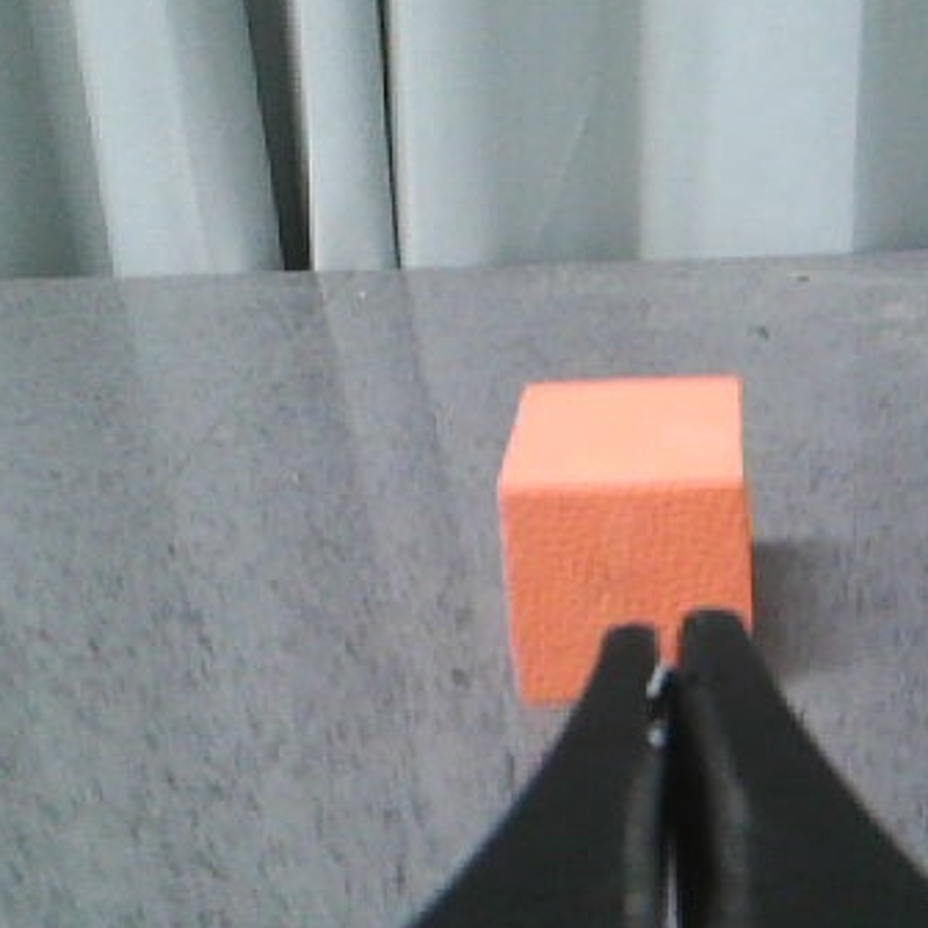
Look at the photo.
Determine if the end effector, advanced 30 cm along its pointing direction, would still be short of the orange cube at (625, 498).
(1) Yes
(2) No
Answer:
(2) No
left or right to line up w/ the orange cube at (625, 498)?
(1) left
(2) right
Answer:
(1) left
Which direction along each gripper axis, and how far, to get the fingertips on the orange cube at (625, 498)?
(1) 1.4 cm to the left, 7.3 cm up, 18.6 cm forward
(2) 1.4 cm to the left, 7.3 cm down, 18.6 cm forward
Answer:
(2) 1.4 cm to the left, 7.3 cm down, 18.6 cm forward
